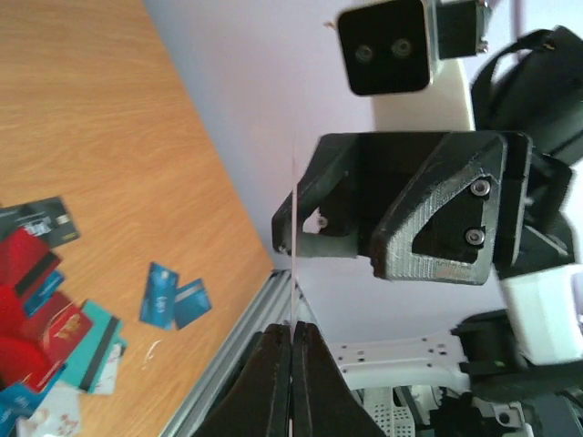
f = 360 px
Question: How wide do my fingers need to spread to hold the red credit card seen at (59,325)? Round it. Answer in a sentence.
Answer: The span of the red credit card seen at (59,325) from edge to edge is 2 in.

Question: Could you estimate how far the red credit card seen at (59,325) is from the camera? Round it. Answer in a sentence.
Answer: The image puts the red credit card seen at (59,325) at a depth of 14 in.

